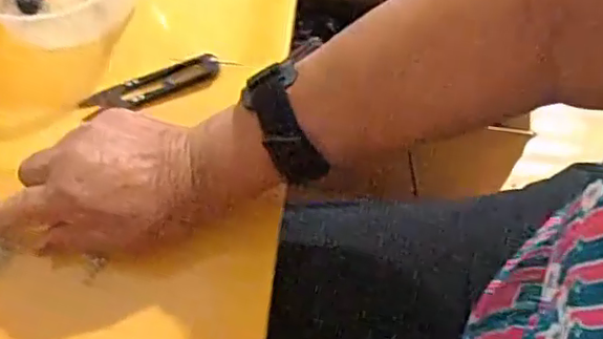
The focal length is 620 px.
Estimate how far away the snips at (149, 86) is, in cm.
44.6
